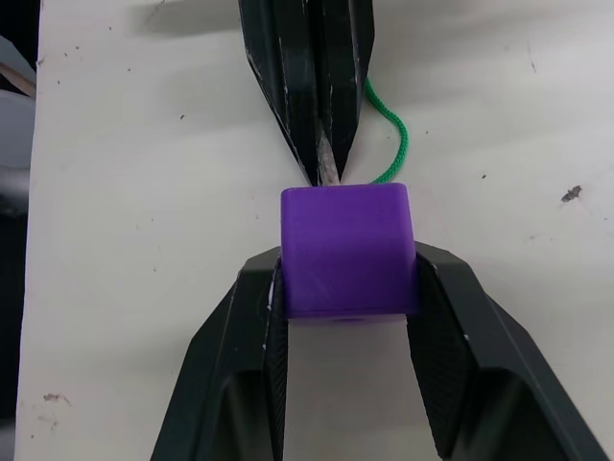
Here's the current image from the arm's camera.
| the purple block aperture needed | 1.1 inches |
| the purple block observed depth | 3.1 inches |
